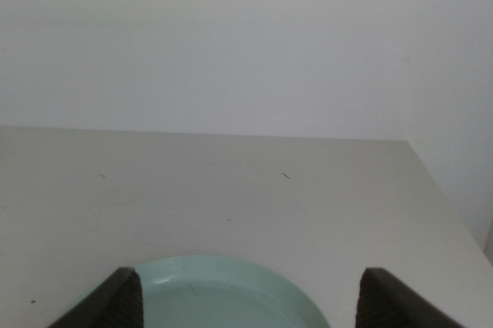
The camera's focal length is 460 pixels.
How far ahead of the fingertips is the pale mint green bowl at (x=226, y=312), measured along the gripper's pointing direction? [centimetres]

around 18.7 centimetres

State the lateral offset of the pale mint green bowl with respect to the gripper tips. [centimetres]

left: 0.7 centimetres

